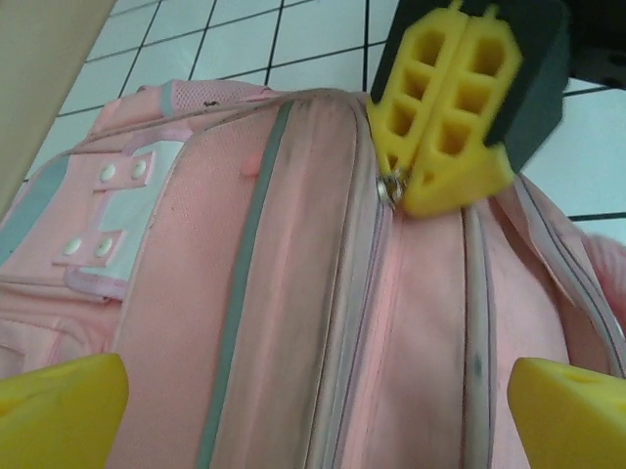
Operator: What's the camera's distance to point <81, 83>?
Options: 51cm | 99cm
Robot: 51cm
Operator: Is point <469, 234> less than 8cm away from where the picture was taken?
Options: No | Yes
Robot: No
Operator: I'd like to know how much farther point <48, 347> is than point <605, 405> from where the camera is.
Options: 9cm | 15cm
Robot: 15cm
